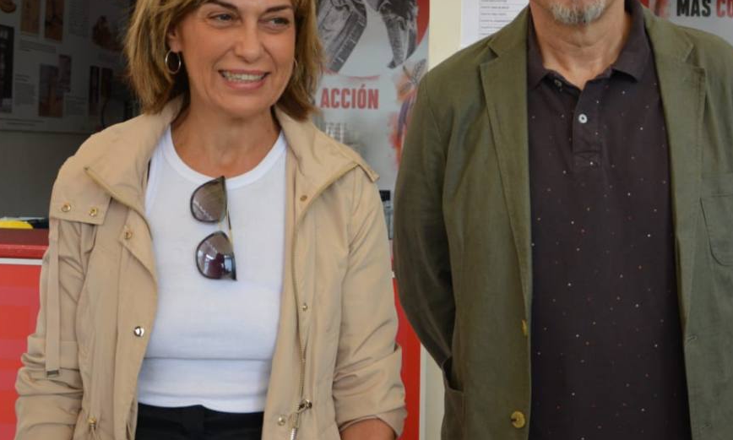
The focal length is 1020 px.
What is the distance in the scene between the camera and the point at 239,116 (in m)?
1.54

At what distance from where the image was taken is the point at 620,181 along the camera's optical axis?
149cm

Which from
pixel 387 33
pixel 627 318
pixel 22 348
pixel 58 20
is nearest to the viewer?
pixel 627 318

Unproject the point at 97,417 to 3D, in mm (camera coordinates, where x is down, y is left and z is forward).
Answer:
(276, 376, 1484)

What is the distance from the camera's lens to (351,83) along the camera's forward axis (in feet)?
15.8

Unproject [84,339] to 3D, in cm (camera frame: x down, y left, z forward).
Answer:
(17, 40, 151)

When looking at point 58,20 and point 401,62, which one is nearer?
point 401,62

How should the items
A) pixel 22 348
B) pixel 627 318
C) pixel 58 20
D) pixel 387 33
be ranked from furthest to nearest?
pixel 58 20 → pixel 387 33 → pixel 22 348 → pixel 627 318

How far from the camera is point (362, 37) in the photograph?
4.80 metres

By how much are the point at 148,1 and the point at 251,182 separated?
31 cm

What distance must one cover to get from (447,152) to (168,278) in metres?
0.48

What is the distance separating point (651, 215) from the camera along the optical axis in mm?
1475

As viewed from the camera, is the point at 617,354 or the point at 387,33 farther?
the point at 387,33

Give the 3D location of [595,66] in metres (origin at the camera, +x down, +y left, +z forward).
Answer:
(-0.24, -0.36, 1.56)

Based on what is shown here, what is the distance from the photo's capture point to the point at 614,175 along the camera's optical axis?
1.49m

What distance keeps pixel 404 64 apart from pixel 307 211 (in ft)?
11.1

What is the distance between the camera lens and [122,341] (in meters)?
1.47

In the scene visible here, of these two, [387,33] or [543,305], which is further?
[387,33]

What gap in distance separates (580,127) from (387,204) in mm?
3302

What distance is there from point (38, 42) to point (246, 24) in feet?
15.3

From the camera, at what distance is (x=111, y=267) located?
1500 millimetres

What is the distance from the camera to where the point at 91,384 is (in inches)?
58.8

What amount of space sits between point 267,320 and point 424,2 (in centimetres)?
348
